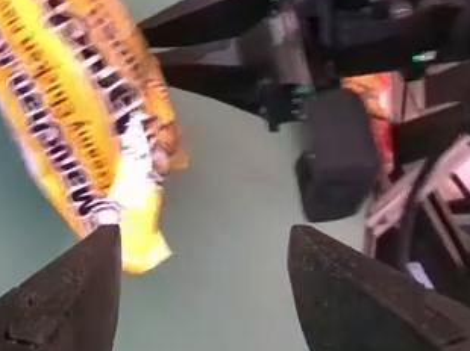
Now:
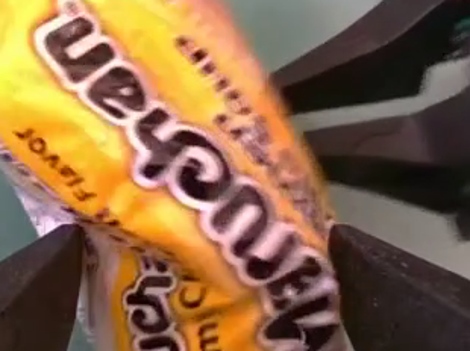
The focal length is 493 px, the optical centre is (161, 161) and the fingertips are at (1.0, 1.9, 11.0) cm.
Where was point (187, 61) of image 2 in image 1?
out of view
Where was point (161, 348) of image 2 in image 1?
[61, 150]
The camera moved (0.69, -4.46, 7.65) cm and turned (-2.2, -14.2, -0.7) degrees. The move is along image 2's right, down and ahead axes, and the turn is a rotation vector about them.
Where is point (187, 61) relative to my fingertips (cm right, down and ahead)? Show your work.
In image 1: out of view, so can't triangulate
Estimated depth ~ 9.7 cm
Right of the camera = (x - centre x) * depth / focal length = (187 - 161) * 9.7 / 493 = 0.5 cm
Down from the camera = (y - centre y) * depth / focal length = (61 - 161) * 9.7 / 493 = -2.0 cm
From the fingertips = (right, down, depth) - fingertips = (0.5, -2.0, 9.7) - (1.0, 1.9, 11.0) = (-0.5, -3.9, -1.3) cm
Would closing now pinch that exact spot? no
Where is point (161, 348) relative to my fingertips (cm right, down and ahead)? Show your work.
In image 1: (61, 150)
Lens distortion: small
Without the rotation = (61, 150) rotated by (2.2, 14.2, 0.7) degrees = (185, 131)
Disparity in y = 131 - 348 = -217 px
Pixels from centre = 131 - 161 = -30 px
Depth = (focal length * move down - pixels from centre * move ahead) / disparity = (493 * (-4.46) - (-30) * 7.65) / (-217) = (-2198.78 - (-229.5)) / (-217) = -1969.28 / (-217) = 9.1 cm
Right of the camera = (x - centre x) * depth / focal length = (161 - 161) * 9.1 / 493 = 0.0 cm
Down from the camera = (y - centre y) * depth / focal length = (348 - 161) * 9.1 / 493 = 3.5 cm
From the fingertips = (right, down, depth) - fingertips = (0.0, 3.5, 9.1) - (1.0, 1.9, 11.0) = (-1.0, 1.6, -1.9) cm
Would closing now pinch that exact spot? yes
